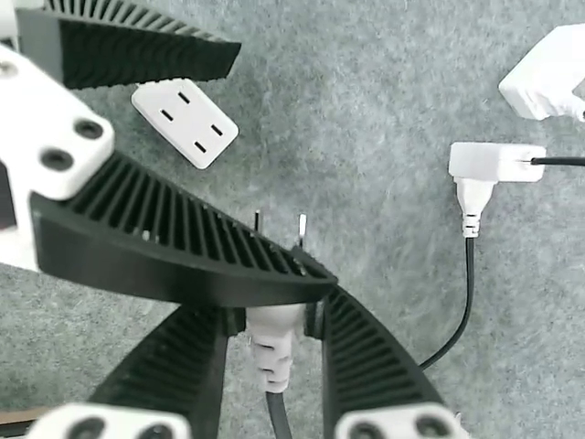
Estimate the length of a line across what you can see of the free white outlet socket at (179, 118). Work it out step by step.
Physical span ~ 3.0 cm
Opposite edges: (162, 136), (204, 94)
Span in the image = sqrt((204 - 162)**2 + (136 - 94)**2) = 59 px
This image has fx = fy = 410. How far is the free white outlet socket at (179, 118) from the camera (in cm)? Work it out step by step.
Depth = focal length * physical span / span in the image = 410 * 3.0 / 59 = 20.8 cm
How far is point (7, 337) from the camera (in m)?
0.228
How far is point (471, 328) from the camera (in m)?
0.287
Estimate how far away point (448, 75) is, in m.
0.254
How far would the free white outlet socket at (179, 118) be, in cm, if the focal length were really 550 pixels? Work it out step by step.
Depth = focal length * physical span / span in the image = 550 * 3.0 / 59 = 28.0 cm
